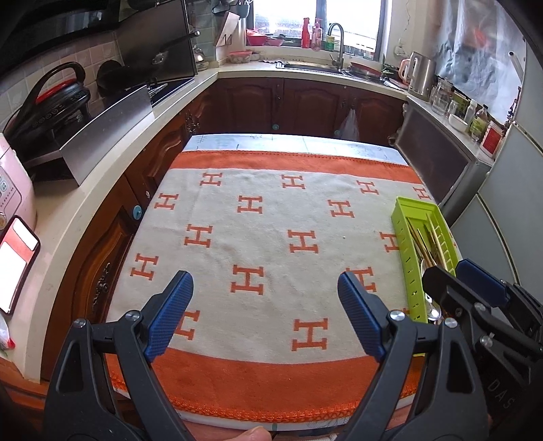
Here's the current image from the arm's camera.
As for pixel (x=198, y=176) and pixel (x=145, y=221), the farther away is pixel (x=198, y=176).
Pixel (x=202, y=210) lies at roughly 14.9 inches from the camera.
In camera coordinates, pixel (x=422, y=268) has a depth of 10.8 inches.
Pixel (x=353, y=184) appears at a camera distance of 17.2 inches.
From where the picture was taken, pixel (x=300, y=40) is about 45.0 inches away.
Looking through the camera, pixel (x=163, y=145) is about 21.9 inches away.
A straight line from pixel (x=163, y=145) to pixel (x=145, y=221) would be 12.2 inches long.
